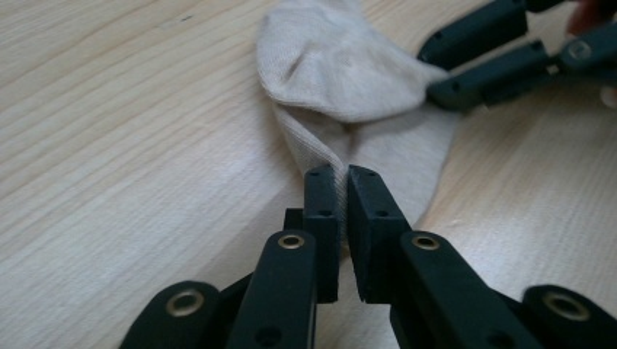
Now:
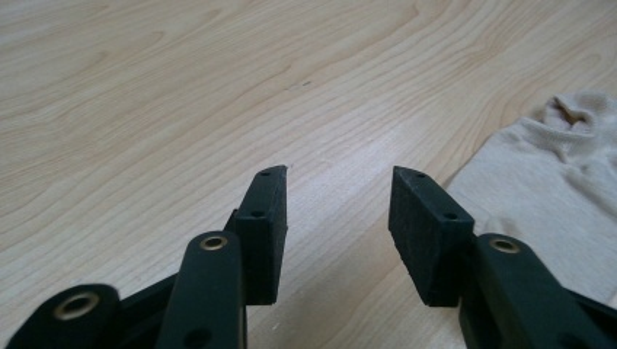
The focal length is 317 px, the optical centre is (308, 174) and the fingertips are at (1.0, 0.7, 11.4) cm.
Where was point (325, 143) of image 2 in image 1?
[206, 101]
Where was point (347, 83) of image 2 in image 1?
[241, 18]
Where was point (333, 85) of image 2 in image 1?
[224, 20]
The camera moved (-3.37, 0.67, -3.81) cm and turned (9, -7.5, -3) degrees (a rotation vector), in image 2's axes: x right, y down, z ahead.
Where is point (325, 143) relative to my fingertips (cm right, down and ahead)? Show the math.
Same point in image 1: (206, 101)
Lens distortion: small
Without the rotation = (206, 101) rotated by (-9, 7.5, 3) degrees = (255, 150)
Parallax in x = 255 - 325 = -70 px
Pixels from centre = 255 - 308 = -53 px
Depth = (focal length * move right - pixels from centre * move ahead) / parallax = (317 * (-3.37) - (-53) * (-3.81)) / (-70) = (-1068.29 - 201.93) / (-70) = -1270.22 / (-70) = 18.1 cm
Right of the camera = (x - centre x) * depth / focal length = (325 - 308) * 18.1 / 317 = 1.0 cm
Down from the camera = (y - centre y) * depth / focal length = (143 - 174) * 18.1 / 317 = -1.8 cm
From the fingertips = (right, down, depth) - fingertips = (1.0, -1.8, 18.1) - (1.0, 0.7, 11.4) = (0.0, -2.5, 6.7) cm
Would closing now pinch that exact spot? no
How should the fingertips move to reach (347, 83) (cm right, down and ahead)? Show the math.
Same point in image 1: (241, 18)
Lens distortion: small
Without the rotation = (241, 18) rotated by (-9, 7.5, 3) degrees = (293, 76)
Parallax in x = 293 - 347 = -54 px
Pixels from centre = 293 - 308 = -15 px
Depth = (focal length * move right - pixels from centre * move ahead) / parallax = (317 * (-3.37) - (-15) * (-3.81)) / (-54) = (-1068.29 - 57.15) / (-54) = -1125.44 / (-54) = 20.8 cm
Right of the camera = (x - centre x) * depth / focal length = (347 - 308) * 20.8 / 317 = 2.6 cm
Down from the camera = (y - centre y) * depth / focal length = (83 - 174) * 20.8 / 317 = -6.0 cm
From the fingertips = (right, down, depth) - fingertips = (2.6, -6.0, 20.8) - (1.0, 0.7, 11.4) = (1.6, -6.7, 9.4) cm
Would closing now pinch that exact spot? no
